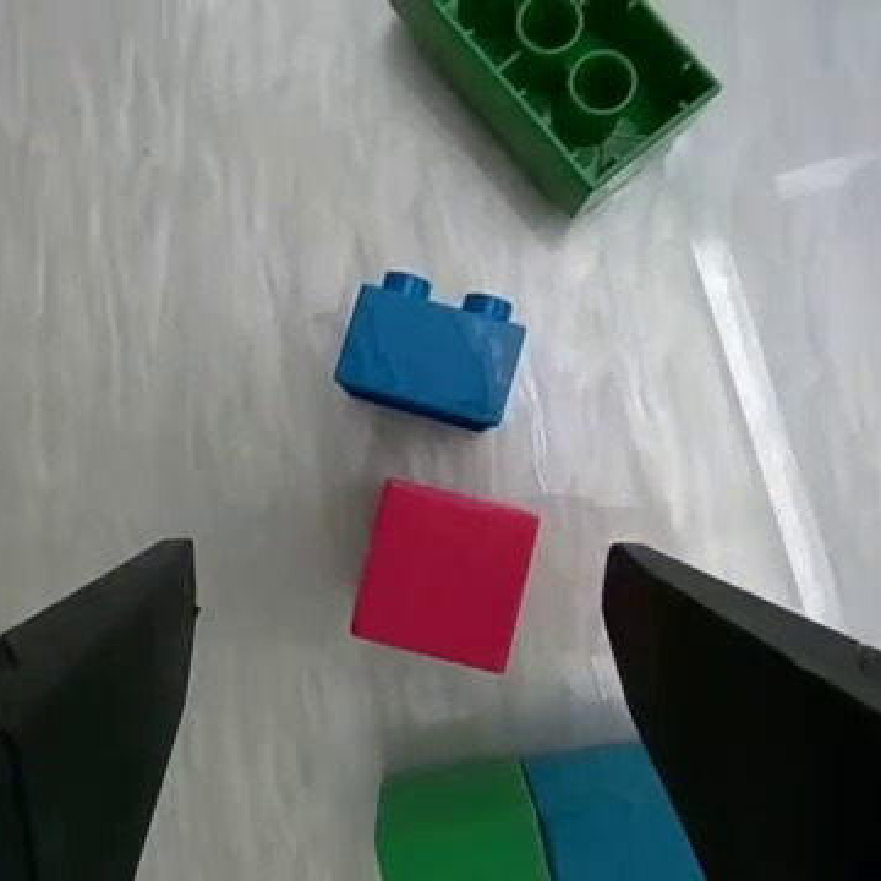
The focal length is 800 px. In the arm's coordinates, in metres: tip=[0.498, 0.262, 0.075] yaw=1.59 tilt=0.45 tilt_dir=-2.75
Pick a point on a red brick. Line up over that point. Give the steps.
Red brick: pixel (446, 576)
Going straight down, the gripper lands at: (428, 557)
Offset right in the image ~ 0.003 m
Offset up in the image ~ -0.004 m
Image right, in the arm's axes = (cos(yaw), sin(yaw)) = (cos(1.59), sin(1.59)) = (-0.019, 1.000)
Image up, in the arm's axes = (-sin(yaw), cos(yaw)) = (-1.000, -0.019)
Move = offset right * image right + offset up * image up = 0.003 * (-0.019, 1.000) + (-0.004) * (-1.000, -0.019) = (0.004, 0.003) m
Goal = tip + move = (0.498, 0.262) + (0.004, 0.003) = (0.502, 0.265) m
Length of the move = sqrt(0.004**2 + 0.003**2) = 0.005 m
Already lined up (within 0.02 m)? 0.005 < 0.02, so yes
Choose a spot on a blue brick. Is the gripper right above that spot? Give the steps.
Blue brick: pixel (431, 348)
Going straight down, the gripper lands at: (428, 557)
Offset right in the image ~ 0.001 m
Offset up in the image ~ 0.037 m
Image right, in the arm's axes = (cos(yaw), sin(yaw)) = (cos(1.59), sin(1.59)) = (-0.019, 1.000)
Image up, in the arm's axes = (-sin(yaw), cos(yaw)) = (-1.000, -0.019)
Move = offset right * image right + offset up * image up = 0.001 * (-0.019, 1.000) + 0.037 * (-1.000, -0.019) = (-0.037, 0.000) m
Goal = tip + move = (0.498, 0.262) + (-0.037, 0.000) = (0.461, 0.262) m
Length of the move = sqrt((-0.037)**2 + 0.000**2) = 0.037 m
Lined up (within 0.02 m)? 0.037 >= 0.02, so no
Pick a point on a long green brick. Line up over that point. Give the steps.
Long green brick: pixel (561, 81)
Going straight down, the gripper lands at: (428, 557)
Offset right in the image ~ 0.026 m
Offset up in the image ~ 0.094 m
Image right, in the arm's axes = (cos(yaw), sin(yaw)) = (cos(1.59), sin(1.59)) = (-0.019, 1.000)
Image up, in the arm's axes = (-sin(yaw), cos(yaw)) = (-1.000, -0.019)
Move = offset right * image right + offset up * image up = 0.026 * (-0.019, 1.000) + 0.094 * (-1.000, -0.019) = (-0.094, 0.024) m
Goal = tip + move = (0.498, 0.262) + (-0.094, 0.024) = (0.404, 0.286) m
Length of the move = sqrt((-0.094)**2 + 0.024**2) = 0.097 m
Already lined up (within 0.02 m)? 0.097 >= 0.02, so no
